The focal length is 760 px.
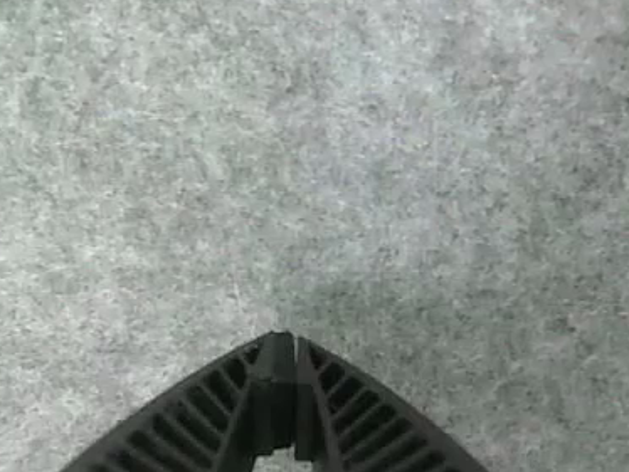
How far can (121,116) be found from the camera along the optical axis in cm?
14.5

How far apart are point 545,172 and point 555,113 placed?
1.1 centimetres

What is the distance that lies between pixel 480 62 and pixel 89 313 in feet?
0.283

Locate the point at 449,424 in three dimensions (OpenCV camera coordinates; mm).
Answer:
(24, 34, 135)

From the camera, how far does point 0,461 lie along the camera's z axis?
0.141 metres

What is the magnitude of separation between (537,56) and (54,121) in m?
0.092

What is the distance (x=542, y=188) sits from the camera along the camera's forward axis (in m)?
0.137

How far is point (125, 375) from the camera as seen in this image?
140mm

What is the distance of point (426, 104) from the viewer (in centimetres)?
14.1

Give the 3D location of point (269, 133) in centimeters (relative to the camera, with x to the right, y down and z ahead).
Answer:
(-0.8, -1.9, 14.3)

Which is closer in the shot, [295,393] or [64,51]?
[295,393]

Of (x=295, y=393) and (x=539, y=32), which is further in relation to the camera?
(x=539, y=32)

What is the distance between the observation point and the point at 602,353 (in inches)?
5.25

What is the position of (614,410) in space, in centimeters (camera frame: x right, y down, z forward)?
(5.3, 3.1, 13.2)

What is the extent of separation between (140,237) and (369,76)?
5.2 centimetres

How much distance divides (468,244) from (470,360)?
0.069ft

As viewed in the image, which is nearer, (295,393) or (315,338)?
(295,393)

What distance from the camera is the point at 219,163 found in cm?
14.3

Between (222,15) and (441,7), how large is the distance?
0.137 ft

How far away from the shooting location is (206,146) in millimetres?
143

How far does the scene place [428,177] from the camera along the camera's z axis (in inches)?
5.48
